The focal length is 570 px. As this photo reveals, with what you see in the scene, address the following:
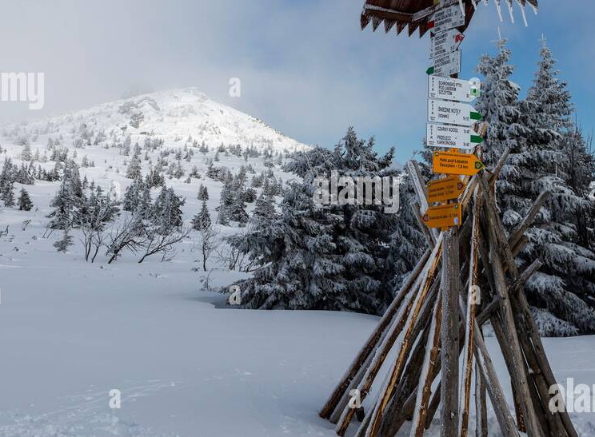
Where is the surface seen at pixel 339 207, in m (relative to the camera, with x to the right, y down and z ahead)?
(1.62, -0.42, 21.66)

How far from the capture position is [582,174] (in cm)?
2244

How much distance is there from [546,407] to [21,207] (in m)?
68.1

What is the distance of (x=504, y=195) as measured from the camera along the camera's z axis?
17.6 m

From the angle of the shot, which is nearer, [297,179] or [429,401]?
[429,401]

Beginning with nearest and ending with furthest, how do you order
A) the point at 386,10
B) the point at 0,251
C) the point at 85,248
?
the point at 386,10, the point at 0,251, the point at 85,248

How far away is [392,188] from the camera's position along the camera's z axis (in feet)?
72.7

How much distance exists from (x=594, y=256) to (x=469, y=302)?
1538cm

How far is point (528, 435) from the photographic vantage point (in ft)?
18.8

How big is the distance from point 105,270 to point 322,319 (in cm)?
1485

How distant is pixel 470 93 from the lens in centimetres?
602

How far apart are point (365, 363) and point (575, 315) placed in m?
13.2

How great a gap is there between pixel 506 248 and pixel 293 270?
15087mm

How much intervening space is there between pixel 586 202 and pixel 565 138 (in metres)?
3.30

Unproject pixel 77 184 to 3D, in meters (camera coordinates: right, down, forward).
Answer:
(-21.55, -3.36, 59.26)

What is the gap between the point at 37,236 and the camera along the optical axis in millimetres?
46817

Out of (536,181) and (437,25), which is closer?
(437,25)

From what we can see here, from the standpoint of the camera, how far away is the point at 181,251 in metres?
46.6

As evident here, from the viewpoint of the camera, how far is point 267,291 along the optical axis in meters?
20.9

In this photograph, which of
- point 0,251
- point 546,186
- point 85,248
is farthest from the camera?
point 85,248

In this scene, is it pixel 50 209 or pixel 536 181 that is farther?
pixel 50 209

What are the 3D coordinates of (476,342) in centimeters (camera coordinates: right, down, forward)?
(186, 129, 580)

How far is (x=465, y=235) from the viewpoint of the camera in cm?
647
